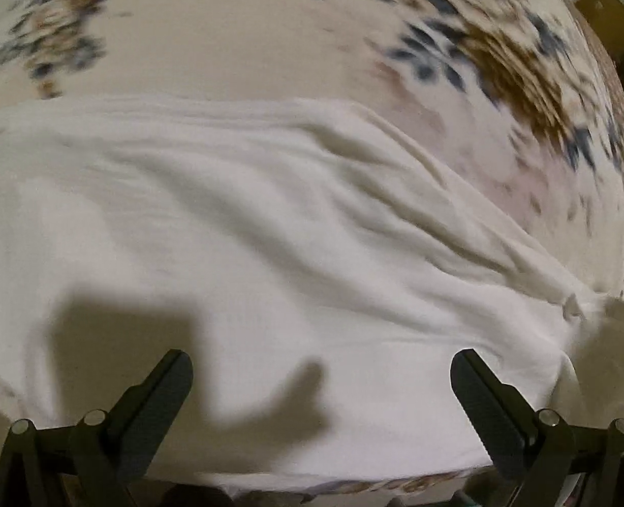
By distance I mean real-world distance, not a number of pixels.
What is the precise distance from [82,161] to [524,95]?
35.8cm

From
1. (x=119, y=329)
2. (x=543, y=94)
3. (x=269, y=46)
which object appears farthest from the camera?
(x=543, y=94)

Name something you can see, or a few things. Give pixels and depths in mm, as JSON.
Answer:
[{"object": "flowered cover", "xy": [216, 32], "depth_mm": 170}]

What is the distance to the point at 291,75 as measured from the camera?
175mm

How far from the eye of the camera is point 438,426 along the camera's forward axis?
6.70 inches

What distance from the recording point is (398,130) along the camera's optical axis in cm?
18.3

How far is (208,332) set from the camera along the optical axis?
0.508 feet

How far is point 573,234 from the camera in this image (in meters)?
0.205

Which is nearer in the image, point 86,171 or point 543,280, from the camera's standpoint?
point 86,171

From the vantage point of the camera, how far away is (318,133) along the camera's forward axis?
0.173 metres

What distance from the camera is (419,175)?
7.13 inches

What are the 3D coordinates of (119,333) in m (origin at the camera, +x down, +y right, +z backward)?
(0.042, -0.105, -0.143)

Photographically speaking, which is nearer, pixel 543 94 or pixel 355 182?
pixel 355 182

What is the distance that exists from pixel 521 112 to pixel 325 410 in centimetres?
28.2

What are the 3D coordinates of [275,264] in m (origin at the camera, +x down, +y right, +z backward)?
(0.006, -0.020, -0.166)

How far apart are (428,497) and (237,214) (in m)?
0.249

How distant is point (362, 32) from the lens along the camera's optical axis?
0.189 metres

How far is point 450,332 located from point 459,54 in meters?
0.224
